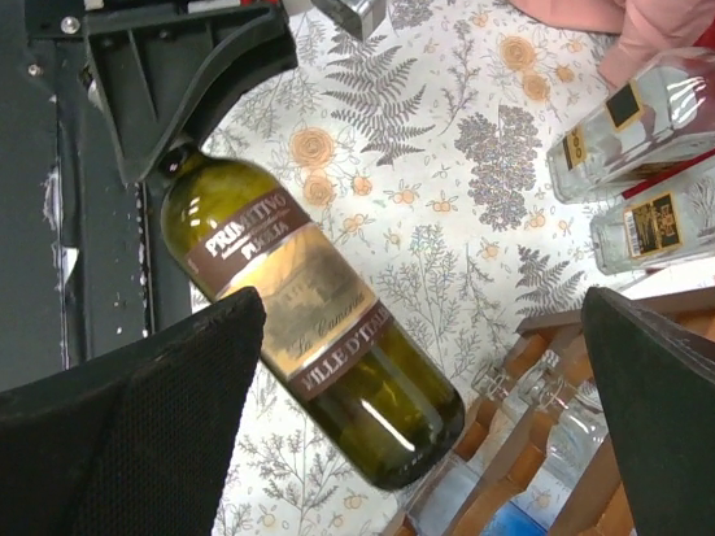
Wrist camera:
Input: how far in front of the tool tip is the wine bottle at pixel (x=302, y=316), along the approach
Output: 3 inches
